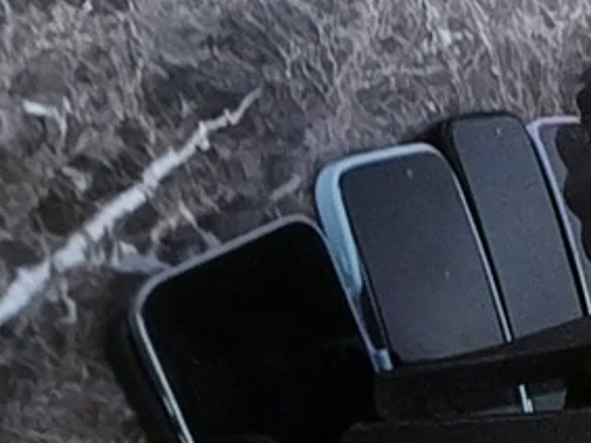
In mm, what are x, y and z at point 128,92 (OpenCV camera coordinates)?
(-54, -42, 228)

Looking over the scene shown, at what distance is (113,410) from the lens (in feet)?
0.632

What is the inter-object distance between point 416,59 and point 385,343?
0.148 m

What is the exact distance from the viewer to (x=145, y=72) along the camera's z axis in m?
0.235

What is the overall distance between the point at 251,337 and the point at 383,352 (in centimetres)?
6.1

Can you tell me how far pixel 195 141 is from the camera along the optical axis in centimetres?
23.9

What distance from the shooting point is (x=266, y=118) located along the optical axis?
0.262m

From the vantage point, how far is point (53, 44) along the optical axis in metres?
0.216

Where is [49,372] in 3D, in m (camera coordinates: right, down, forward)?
(-0.067, 0.042, 0.184)

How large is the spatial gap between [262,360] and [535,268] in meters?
0.168

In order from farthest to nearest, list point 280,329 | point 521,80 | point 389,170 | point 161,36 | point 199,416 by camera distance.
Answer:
point 521,80, point 389,170, point 161,36, point 280,329, point 199,416

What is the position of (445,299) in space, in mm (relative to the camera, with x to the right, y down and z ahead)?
(59, 29, 274)

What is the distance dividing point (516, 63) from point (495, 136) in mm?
90

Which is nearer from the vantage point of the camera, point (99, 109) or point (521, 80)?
point (99, 109)

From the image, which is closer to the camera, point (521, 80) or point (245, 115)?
point (245, 115)

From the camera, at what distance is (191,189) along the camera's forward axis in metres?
0.232

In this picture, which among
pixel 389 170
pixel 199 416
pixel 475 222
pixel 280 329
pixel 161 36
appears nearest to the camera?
pixel 199 416

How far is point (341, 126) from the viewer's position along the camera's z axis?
286mm

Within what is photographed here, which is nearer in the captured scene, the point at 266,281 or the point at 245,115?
the point at 266,281

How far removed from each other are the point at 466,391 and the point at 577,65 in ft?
1.036

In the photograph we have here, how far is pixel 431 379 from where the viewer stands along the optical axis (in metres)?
0.215

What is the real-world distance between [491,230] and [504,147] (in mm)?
49

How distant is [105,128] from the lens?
21.8cm
